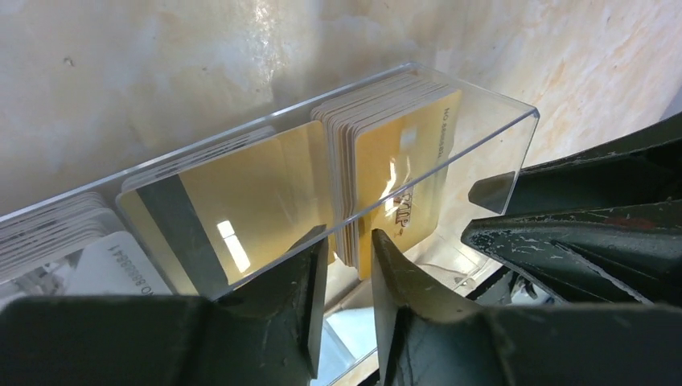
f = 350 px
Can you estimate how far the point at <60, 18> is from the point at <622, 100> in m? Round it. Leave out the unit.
0.50
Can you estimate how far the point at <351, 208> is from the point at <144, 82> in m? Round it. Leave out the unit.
0.08
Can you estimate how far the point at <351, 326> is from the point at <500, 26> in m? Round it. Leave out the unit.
0.23
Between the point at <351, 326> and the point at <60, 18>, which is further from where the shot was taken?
point at <351, 326>
